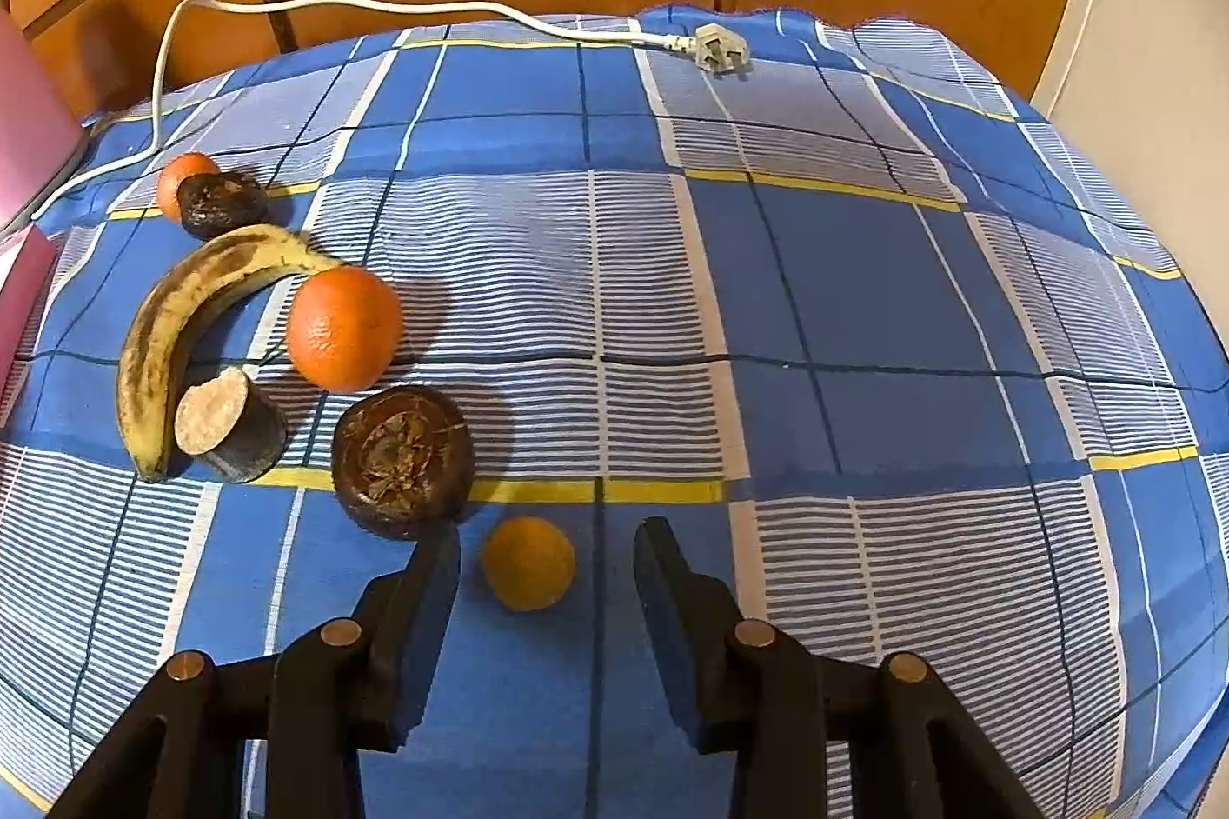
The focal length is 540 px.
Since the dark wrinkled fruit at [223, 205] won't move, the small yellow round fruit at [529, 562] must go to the left in the image to meet it.
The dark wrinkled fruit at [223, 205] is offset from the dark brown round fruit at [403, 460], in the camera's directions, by 11.1 cm left, 10.3 cm up and 6.8 cm forward.
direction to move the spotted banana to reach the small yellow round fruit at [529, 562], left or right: right
